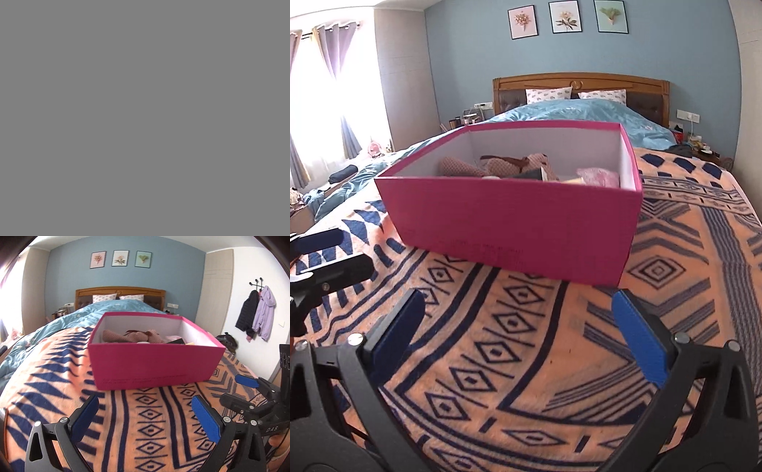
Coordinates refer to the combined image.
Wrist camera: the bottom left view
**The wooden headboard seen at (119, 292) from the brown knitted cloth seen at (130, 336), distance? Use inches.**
~76.2in

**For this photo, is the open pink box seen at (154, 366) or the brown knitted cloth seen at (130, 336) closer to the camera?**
Should be the open pink box.

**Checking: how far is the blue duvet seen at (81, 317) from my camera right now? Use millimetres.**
The depth is 1106mm.

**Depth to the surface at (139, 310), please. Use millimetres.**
About 1462mm from the camera.

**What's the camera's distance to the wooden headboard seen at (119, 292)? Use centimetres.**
It's roughly 173.1cm from the lens.

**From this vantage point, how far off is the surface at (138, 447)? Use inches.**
It's 5.3in away.

